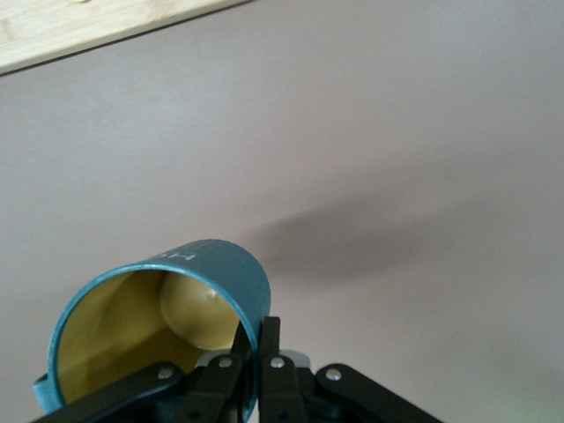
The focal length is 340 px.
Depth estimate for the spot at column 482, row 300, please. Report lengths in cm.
About 39.1 centimeters from the camera.
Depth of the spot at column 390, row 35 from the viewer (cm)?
32.9 centimeters or so.
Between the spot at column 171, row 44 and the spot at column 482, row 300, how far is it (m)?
That's roughly 0.433 meters.
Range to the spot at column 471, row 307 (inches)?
15.5 inches or so.
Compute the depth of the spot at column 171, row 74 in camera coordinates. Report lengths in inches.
Looks like 13.0 inches.
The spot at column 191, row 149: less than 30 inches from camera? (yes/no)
Yes.
